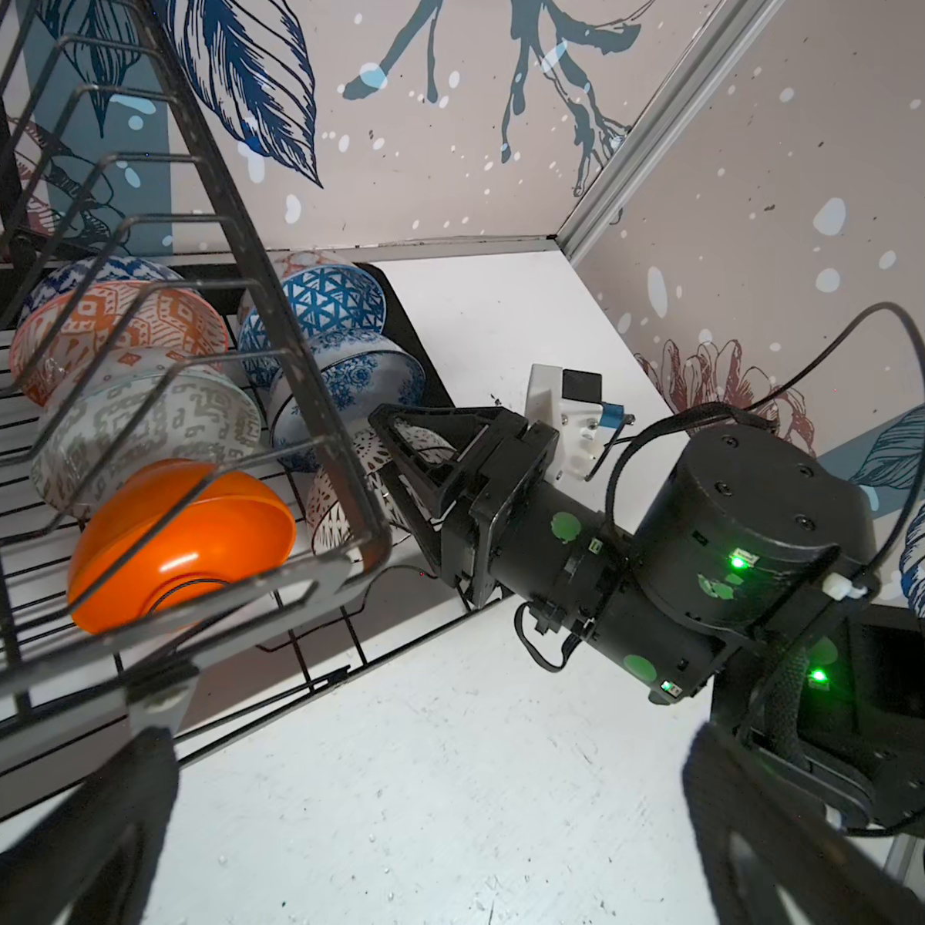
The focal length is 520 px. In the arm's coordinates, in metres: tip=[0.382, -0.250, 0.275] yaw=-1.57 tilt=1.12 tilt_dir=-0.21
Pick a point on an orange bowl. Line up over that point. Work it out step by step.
Orange bowl: at (247, 522)
Spot straight below the gripper: (228, 816)
Offset right in the picture ~ -0.026 m (as if seen from straight overhead; perspective puts the point's pixel right of the landing spot)
Offset up in the picture ~ 0.127 m
Picture right, in the arm's axes = (cos(yaw), sin(yaw)) = (cos(-1.57), sin(-1.57)) = (0.001, -1.000)
Picture up, in the arm's axes = (-sin(yaw), cos(yaw)) = (1.000, 0.001)
Move = offset right * picture right + offset up * picture up = -0.026 * (0.001, -1.000) + 0.127 * (1.000, 0.001) = (0.127, 0.026) m
New position = tip + move = (0.382, -0.250) + (0.127, 0.026) = (0.509, -0.224) m
Distance to move = sqrt(0.127**2 + 0.026**2) = 0.130 m
Lined up to begin with (within 0.02 m)? 0.130 >= 0.02, so no
